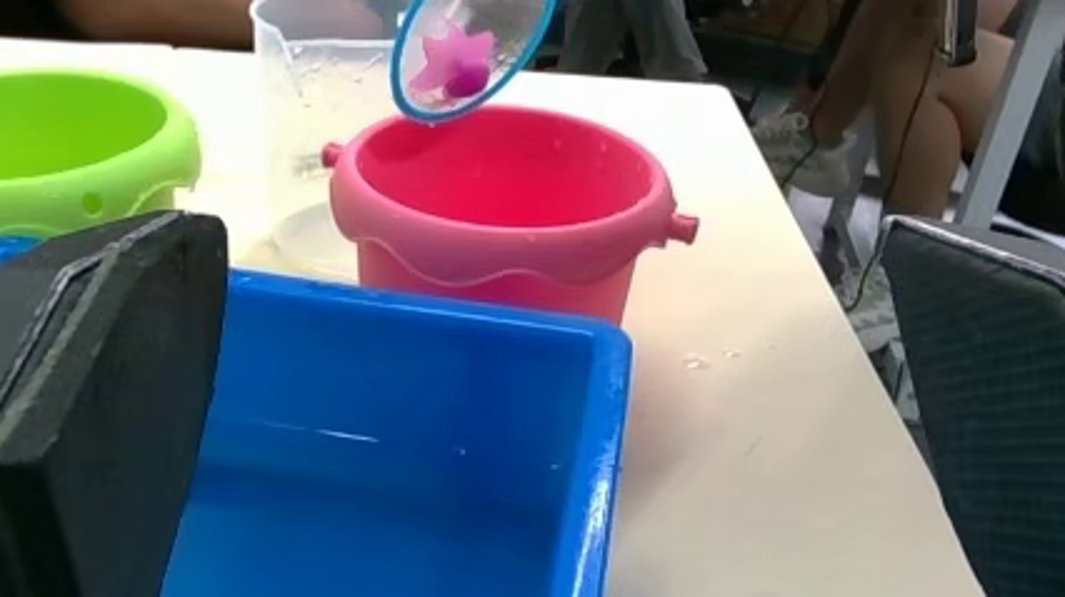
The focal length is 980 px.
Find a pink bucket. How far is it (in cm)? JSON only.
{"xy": [511, 208], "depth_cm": 38.3}
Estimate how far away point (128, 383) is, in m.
0.070
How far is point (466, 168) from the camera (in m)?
0.377
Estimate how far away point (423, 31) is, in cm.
35.5
